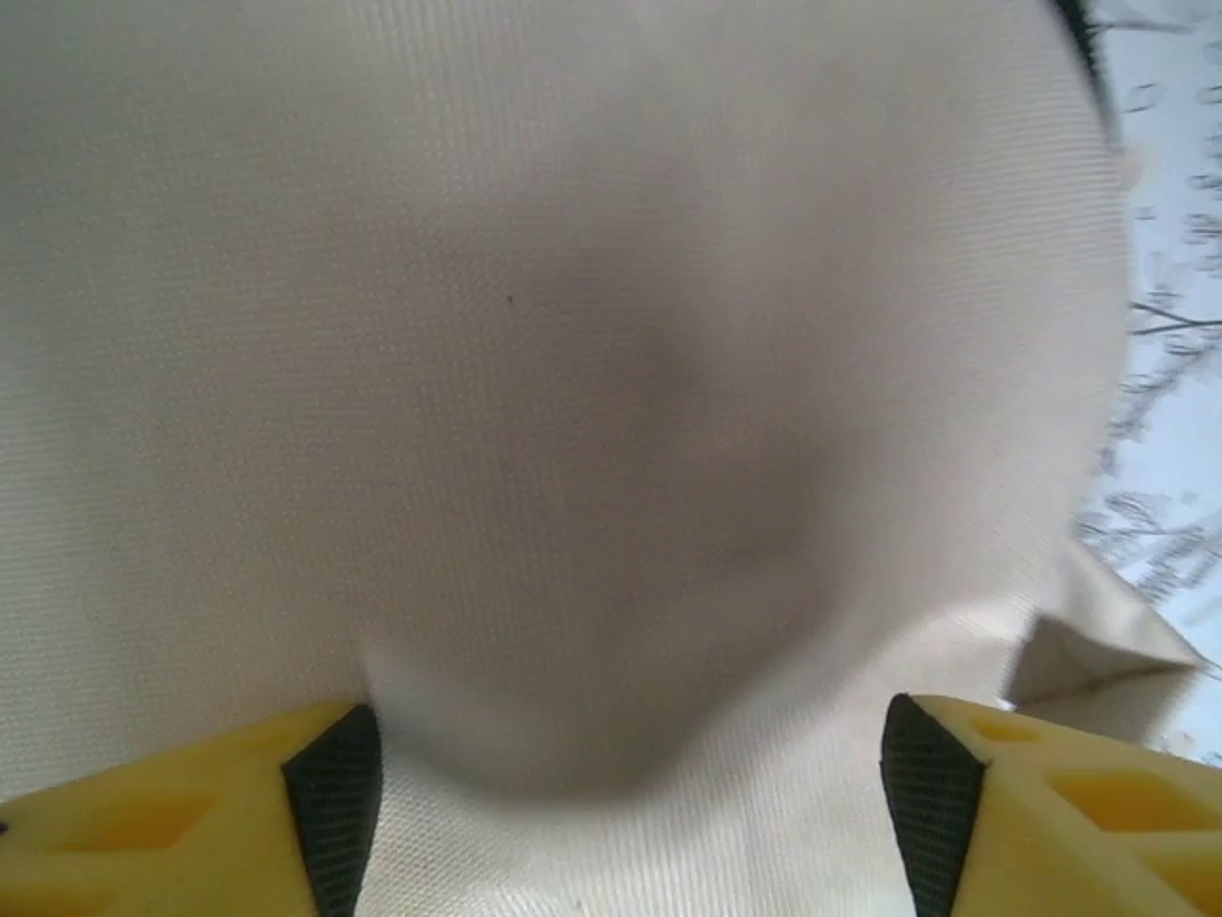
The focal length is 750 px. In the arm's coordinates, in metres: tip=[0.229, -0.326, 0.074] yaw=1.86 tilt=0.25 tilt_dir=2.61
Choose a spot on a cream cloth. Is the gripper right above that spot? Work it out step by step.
Cream cloth: at (625, 362)
Going straight down, the gripper lands at: (620, 698)
Error right in the picture ≈ 0.003 m
Error up in the picture ≈ 0.044 m
Picture right, in the arm's axes = (cos(yaw), sin(yaw)) = (cos(1.86), sin(1.86)) = (-0.285, 0.958)
Picture up, in the arm's axes = (-sin(yaw), cos(yaw)) = (-0.958, -0.285)
Move = error right * picture right + error up * picture up = 0.003 * (-0.285, 0.958) + 0.044 * (-0.958, -0.285) = (-0.043, -0.010) m
Target = tip + move = (0.229, -0.326) + (-0.043, -0.010) = (0.186, -0.336) m
Length of the move = sqrt((-0.043)^2 + (-0.010)^2) = 0.044 m
Lined up (within 0.02 m)? 0.044 >= 0.02, so no
